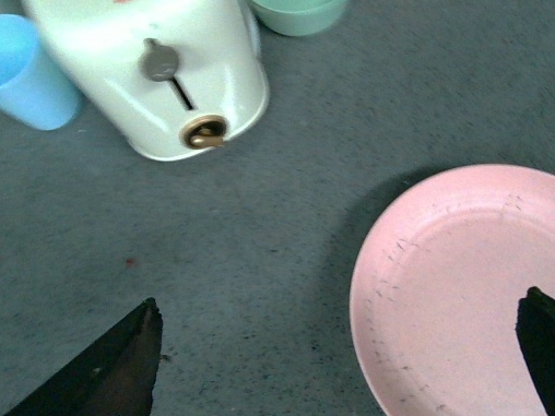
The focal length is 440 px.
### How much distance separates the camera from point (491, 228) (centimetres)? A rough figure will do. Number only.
34

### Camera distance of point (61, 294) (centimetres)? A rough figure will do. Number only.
37

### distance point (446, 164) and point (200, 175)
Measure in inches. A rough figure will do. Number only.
8

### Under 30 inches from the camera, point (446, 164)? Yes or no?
yes

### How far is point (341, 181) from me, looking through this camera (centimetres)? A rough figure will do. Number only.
37

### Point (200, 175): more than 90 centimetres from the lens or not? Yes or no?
no

